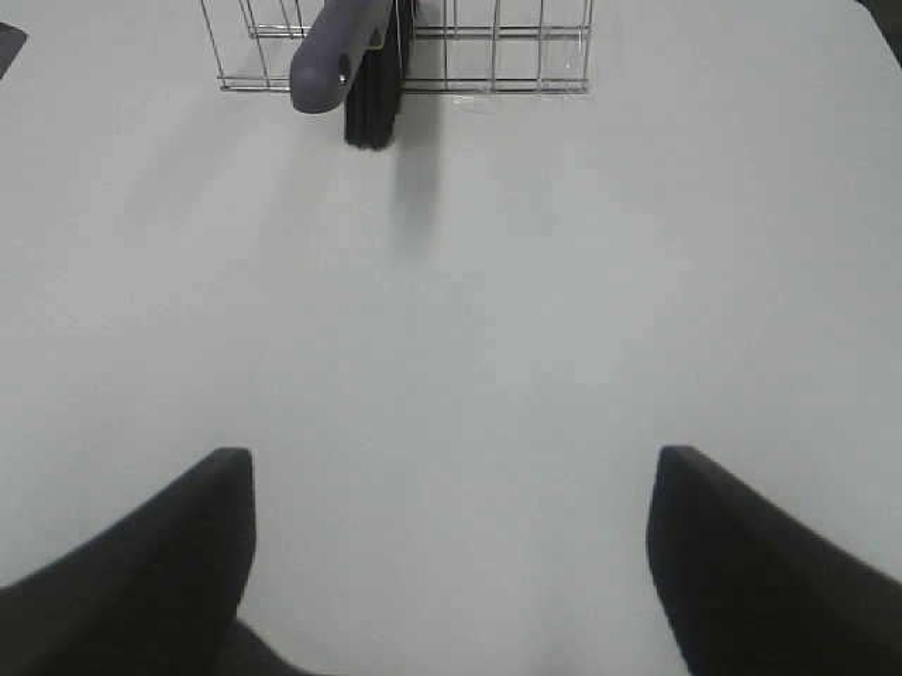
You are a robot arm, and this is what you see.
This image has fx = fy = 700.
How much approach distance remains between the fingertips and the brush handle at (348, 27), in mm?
318 millimetres
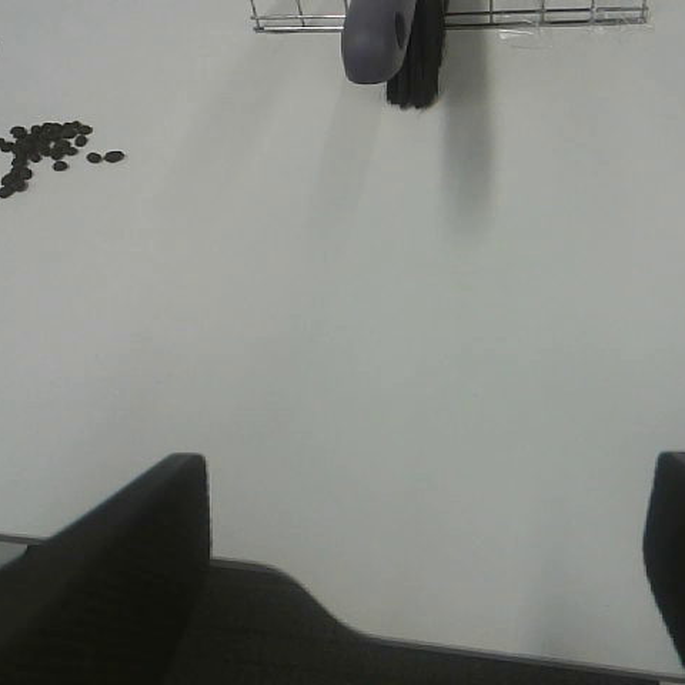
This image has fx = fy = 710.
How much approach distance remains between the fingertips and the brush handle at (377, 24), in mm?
262 millimetres
